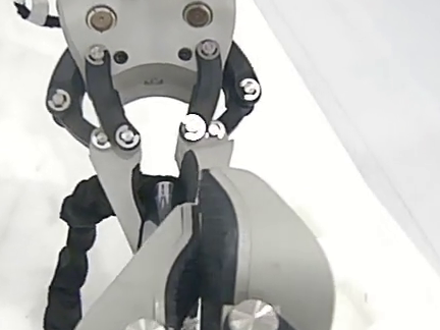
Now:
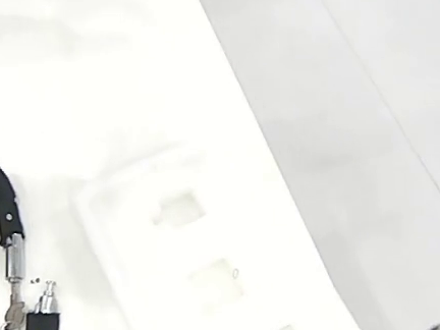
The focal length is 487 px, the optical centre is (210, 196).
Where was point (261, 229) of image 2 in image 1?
[371, 247]
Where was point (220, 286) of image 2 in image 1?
[344, 308]
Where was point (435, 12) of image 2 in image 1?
[389, 45]
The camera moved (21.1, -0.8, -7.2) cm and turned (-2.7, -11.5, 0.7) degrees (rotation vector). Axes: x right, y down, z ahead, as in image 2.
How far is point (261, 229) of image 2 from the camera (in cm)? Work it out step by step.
In image 1: (371, 247)
Lens distortion: small
Corrected for the turn = (371, 247) rotated by (2.7, 11.5, -0.7) degrees = (488, 225)
Parallax in x = 488 - 261 = 227 px
Pixels from centre = 488 - 210 = 278 px
Depth = (focal length * move right - pixels from centre * move ahead) / parallax = (487 * 21.1 - 278 * (-7.2)) / 227 = (10275.7 - (-2001.6)) / 227 = 12277.3 / 227 = 54.1 cm
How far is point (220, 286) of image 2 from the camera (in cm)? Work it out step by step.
In image 1: (344, 308)
Lens distortion: small
Corrected for the turn = (344, 308) rotated by (2.7, 11.5, -0.7) degrees = (456, 290)
Parallax in x = 456 - 220 = 236 px
Pixels from centre = 456 - 210 = 246 px
Depth = (focal length * move right - pixels from centre * move ahead) / parallax = (487 * 21.1 - 246 * (-7.2)) / 236 = (10275.7 - (-1771.2)) / 236 = 12046.9 / 236 = 51.0 cm
